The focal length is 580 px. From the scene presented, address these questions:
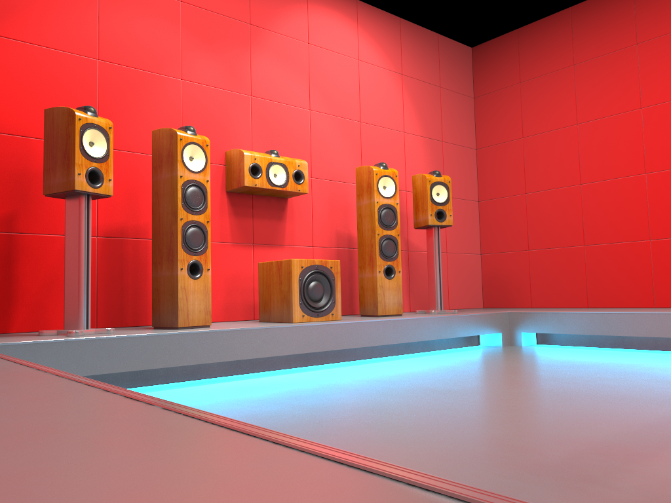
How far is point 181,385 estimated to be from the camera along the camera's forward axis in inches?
106

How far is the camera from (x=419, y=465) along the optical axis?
1339 mm

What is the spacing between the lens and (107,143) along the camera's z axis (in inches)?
107

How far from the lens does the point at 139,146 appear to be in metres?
3.38

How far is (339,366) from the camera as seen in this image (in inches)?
129

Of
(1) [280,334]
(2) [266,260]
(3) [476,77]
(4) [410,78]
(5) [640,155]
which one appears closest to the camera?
(1) [280,334]

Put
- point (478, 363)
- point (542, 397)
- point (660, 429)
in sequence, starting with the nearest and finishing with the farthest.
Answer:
point (660, 429), point (542, 397), point (478, 363)

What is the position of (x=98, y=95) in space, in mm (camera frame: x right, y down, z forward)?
(-1322, -869, 3244)

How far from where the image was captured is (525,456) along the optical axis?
4.57 ft

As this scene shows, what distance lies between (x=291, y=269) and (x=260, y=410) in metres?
1.30

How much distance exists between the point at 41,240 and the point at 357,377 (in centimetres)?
177

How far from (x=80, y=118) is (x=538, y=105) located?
3846 mm

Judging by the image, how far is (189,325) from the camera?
290 cm

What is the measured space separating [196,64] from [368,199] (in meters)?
1.40

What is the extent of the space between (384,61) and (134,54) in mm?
2137

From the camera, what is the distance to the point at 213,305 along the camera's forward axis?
361 centimetres

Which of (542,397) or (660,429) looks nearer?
(660,429)

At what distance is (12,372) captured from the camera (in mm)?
1240

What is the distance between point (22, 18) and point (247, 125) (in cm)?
139

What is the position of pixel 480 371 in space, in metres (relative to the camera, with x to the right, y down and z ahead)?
(0.73, 0.60, 2.93)

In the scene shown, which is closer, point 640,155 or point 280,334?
point 280,334

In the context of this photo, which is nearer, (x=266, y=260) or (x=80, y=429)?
(x=80, y=429)

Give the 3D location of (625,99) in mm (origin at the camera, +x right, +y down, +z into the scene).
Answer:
(2233, -1173, 4475)
